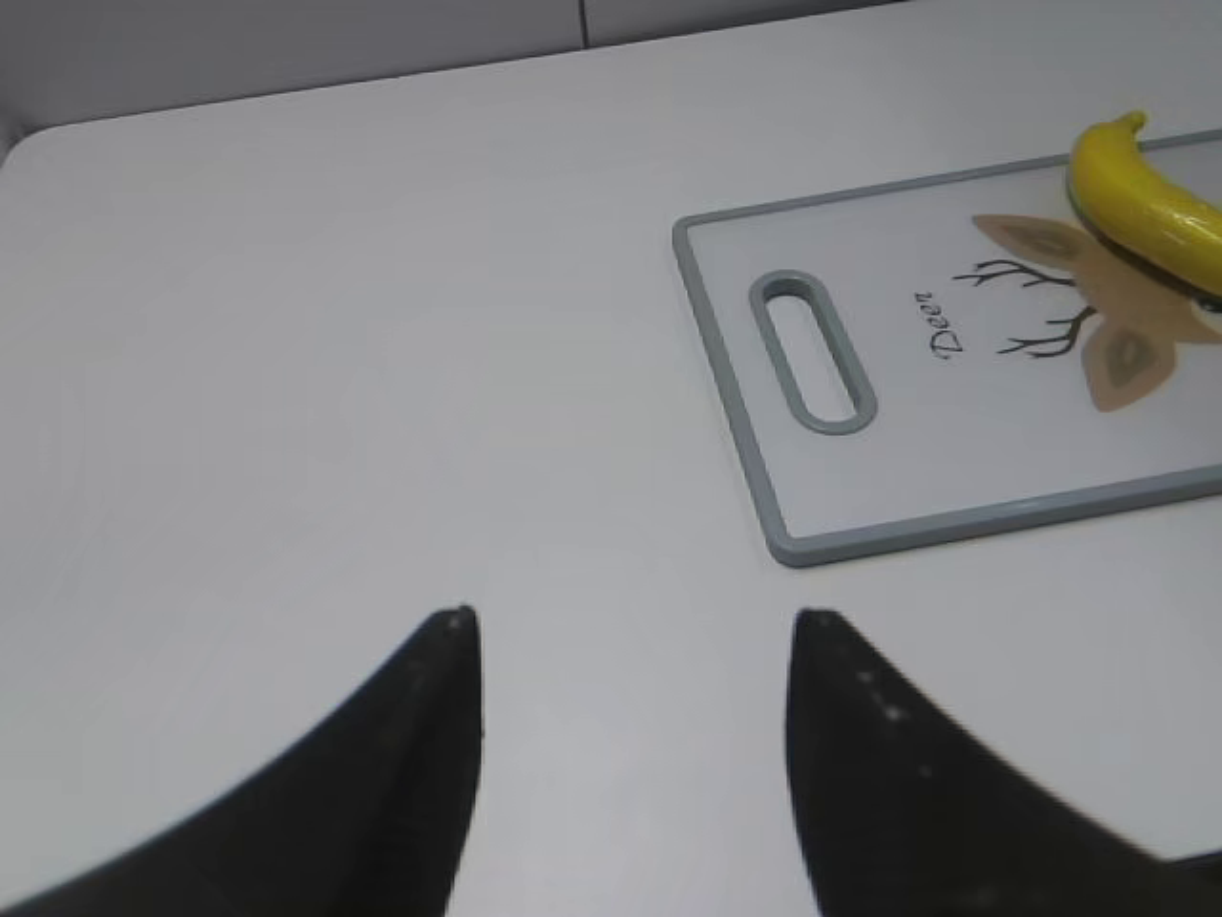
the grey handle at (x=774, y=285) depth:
48.7 cm
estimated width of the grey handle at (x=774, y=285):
3.9 cm
